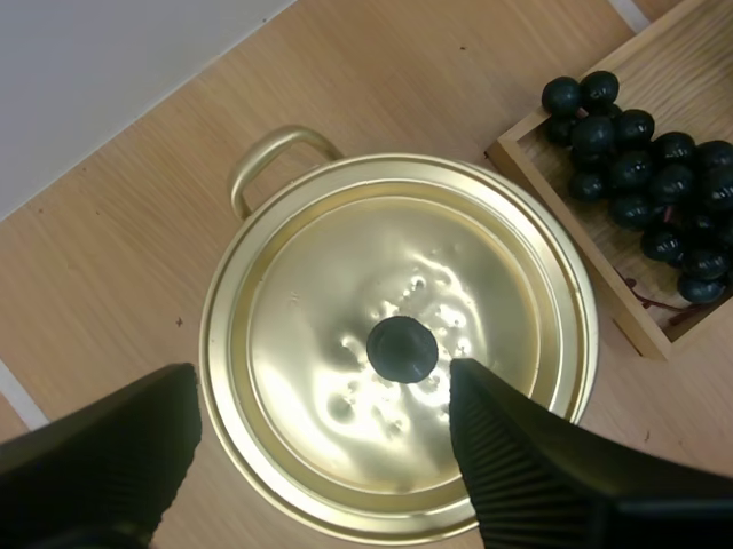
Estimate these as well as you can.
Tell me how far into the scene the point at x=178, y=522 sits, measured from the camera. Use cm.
26.5
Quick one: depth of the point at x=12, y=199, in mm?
272
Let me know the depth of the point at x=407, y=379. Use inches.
6.7
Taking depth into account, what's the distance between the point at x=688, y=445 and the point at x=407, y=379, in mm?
217
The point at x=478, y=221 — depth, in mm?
204
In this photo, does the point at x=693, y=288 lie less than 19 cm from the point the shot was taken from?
No.
